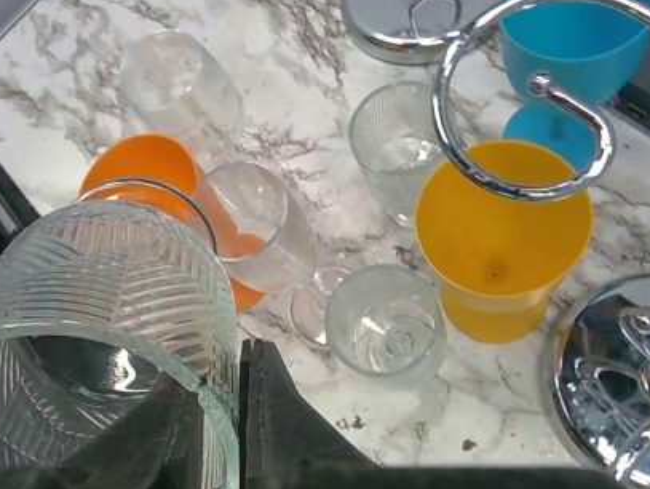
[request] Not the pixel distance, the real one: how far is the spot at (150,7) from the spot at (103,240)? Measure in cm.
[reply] 58.4cm
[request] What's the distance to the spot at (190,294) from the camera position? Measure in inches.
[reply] 5.2in
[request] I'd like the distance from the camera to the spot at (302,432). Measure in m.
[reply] 0.088m
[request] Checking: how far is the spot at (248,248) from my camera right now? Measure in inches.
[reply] 12.0in
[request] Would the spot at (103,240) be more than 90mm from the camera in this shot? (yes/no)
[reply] yes
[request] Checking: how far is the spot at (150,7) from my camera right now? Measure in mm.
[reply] 650mm
